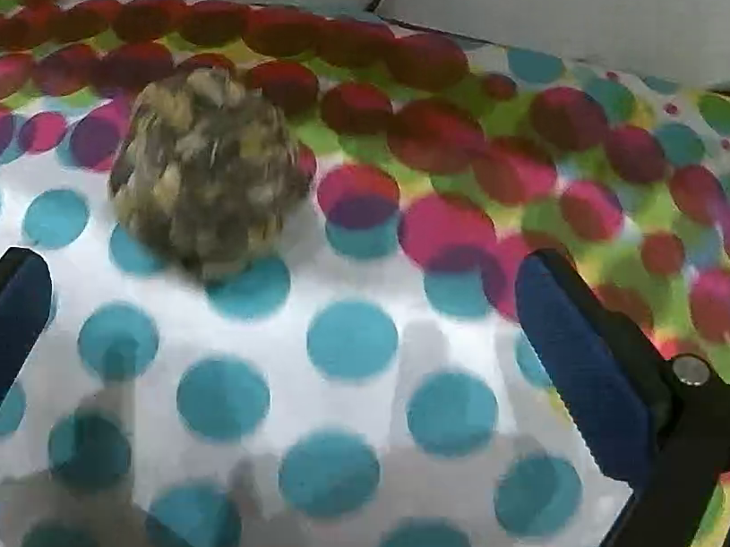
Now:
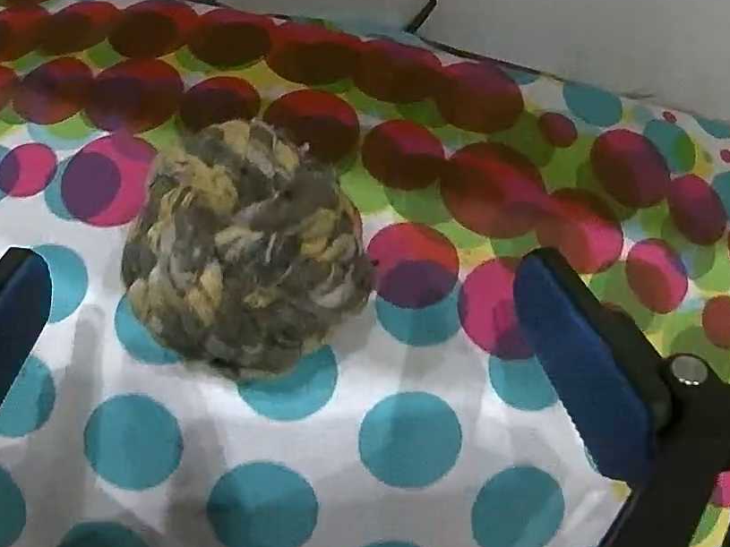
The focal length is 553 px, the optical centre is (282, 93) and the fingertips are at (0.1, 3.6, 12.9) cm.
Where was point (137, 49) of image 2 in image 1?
[136, 35]
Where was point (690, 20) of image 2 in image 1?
out of view
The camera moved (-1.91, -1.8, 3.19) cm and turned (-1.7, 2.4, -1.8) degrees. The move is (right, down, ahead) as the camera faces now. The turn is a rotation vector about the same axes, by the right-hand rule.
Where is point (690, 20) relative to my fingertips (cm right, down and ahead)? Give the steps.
In image 1: out of view, so can't triangulate
Estimated depth ≈ 15.5 cm
Right of the camera ≈ 14.4 cm
Down from the camera ≈ -2.6 cm
From the fingertips = (right, down, depth) − fingertips = (14.4, -2.6, 15.5) − (0.1, 3.6, 12.9) = (14.3, -6.2, 2.6) cm
Between the fingers? no
